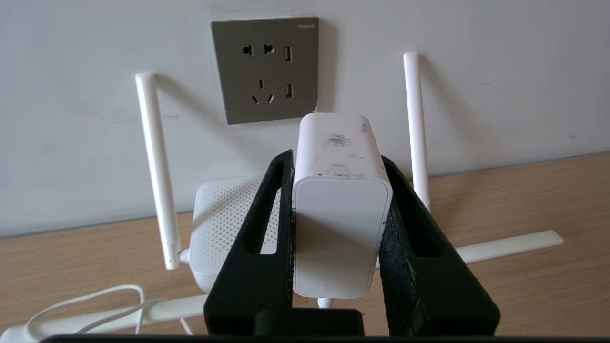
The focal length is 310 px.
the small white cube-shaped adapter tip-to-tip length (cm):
7.1
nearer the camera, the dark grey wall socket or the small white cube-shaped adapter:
small white cube-shaped adapter
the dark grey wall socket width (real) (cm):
8.7
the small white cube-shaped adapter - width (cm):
2.9
